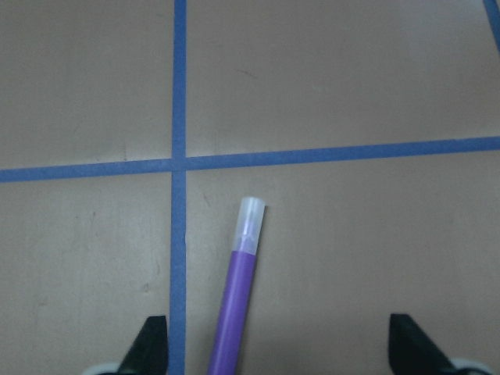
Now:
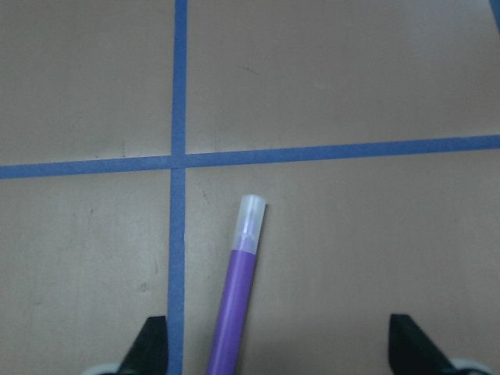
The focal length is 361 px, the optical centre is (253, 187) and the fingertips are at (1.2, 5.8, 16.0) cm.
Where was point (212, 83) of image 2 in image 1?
[211, 89]
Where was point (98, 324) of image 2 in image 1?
[102, 324]
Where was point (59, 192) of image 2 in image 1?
[62, 195]
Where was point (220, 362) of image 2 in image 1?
[221, 360]
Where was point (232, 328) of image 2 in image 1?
[233, 327]
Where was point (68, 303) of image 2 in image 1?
[72, 304]
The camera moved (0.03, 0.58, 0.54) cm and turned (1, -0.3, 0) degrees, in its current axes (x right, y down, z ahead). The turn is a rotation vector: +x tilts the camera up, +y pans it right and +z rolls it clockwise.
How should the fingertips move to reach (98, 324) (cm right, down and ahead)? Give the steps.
Match in image 1: (102, 324)
Lens distortion: small
Corrected for the turn = (102, 324) rotated by (-1, 0.3, 0) degrees = (103, 331)
Parallax in y = 331 - 324 = 7 px, too small to triangulate
Estimated depth ~ 19.0 cm
Right of the camera = (x - centre x) * depth / focal length = (98 - 253) * 19.0 / 361 = -8.2 cm
Down from the camera = (y - centre y) * depth / focal length = (324 - 187) * 19.0 / 361 = 7.2 cm
From the fingertips = (right, down, depth) - fingertips = (-8.2, 7.2, 19.0) - (1.2, 5.8, 16.0) = (-9.4, 1.4, 3.0) cm
If I closed now, would that point be between the fingertips? no
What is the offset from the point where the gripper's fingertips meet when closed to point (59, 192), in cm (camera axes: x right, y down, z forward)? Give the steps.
Match in image 1: (62, 195)
Lens distortion: small
Corrected for the turn = (62, 195) rotated by (-1, 0.3, 0) degrees = (64, 201)
Parallax in y = 201 - 192 = 9 px, too small to triangulate
Estimated depth ~ 21.8 cm
Right of the camera = (x - centre x) * depth / focal length = (59 - 253) * 21.8 / 361 = -11.7 cm
Down from the camera = (y - centre y) * depth / focal length = (192 - 187) * 21.8 / 361 = 0.3 cm
From the fingertips = (right, down, depth) - fingertips = (-11.7, 0.3, 21.8) - (1.2, 5.8, 16.0) = (-12.9, -5.5, 5.8) cm
If I closed now, would that point be between the fingertips? no
